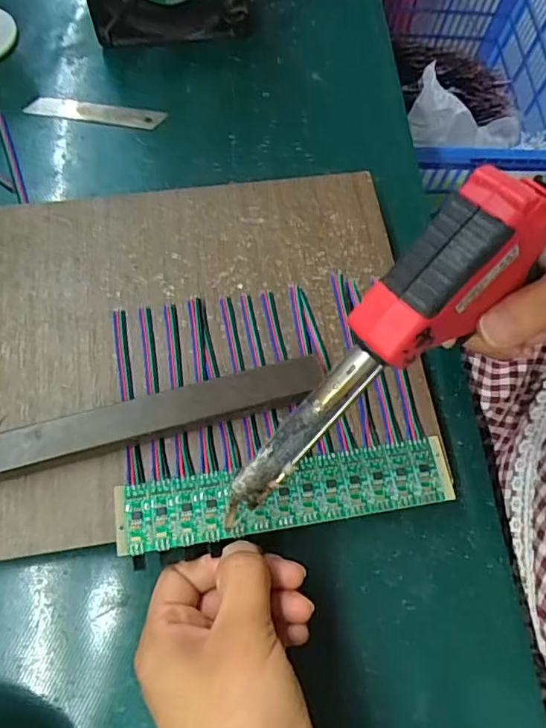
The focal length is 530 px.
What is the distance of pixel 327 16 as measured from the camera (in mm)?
445

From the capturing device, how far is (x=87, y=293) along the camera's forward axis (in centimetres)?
30.1

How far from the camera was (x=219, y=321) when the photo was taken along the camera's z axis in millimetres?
300

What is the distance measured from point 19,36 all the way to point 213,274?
284 mm

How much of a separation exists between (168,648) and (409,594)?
0.13 metres

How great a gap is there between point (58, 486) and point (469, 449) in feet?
0.74

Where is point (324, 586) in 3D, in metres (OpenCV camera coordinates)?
(0.027, 0.116, 0.280)

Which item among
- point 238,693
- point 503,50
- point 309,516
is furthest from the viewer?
point 503,50

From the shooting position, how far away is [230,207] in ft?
1.07

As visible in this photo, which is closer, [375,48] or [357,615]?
[357,615]

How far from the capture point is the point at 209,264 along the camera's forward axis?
0.31m

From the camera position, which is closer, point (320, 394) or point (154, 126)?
point (320, 394)

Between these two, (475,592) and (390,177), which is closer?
(475,592)

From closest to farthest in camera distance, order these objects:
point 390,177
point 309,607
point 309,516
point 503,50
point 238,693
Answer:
point 238,693
point 309,607
point 309,516
point 390,177
point 503,50

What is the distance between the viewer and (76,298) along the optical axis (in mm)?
300

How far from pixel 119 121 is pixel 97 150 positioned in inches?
1.27

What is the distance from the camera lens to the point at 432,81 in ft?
3.03

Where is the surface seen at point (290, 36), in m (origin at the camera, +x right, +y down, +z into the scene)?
(0.014, -0.267, 0.436)

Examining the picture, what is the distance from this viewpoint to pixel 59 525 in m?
0.26

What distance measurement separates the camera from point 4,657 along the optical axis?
264 millimetres

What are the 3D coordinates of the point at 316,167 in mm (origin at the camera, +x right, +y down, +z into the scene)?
(32, -143, 389)

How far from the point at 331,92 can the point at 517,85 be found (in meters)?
1.04

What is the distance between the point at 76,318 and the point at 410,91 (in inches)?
43.36
